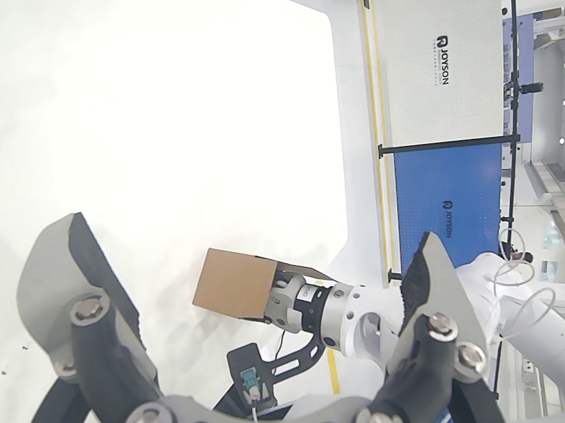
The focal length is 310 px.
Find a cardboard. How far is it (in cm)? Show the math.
Position in the image: (233, 283)
Edge pixels: (255, 318), (268, 258)
Size in the image = sqrt((268 - 255)^2 + (318 - 258)^2) = 61 px
Actual size ≈ 7.2 cm
Distance from the camera = focal length * actual size / size in the image = 310 * 7.2 / 61 = 36.6 cm
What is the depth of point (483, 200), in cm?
280.9
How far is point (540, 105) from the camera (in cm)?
455.5
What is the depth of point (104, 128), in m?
0.297
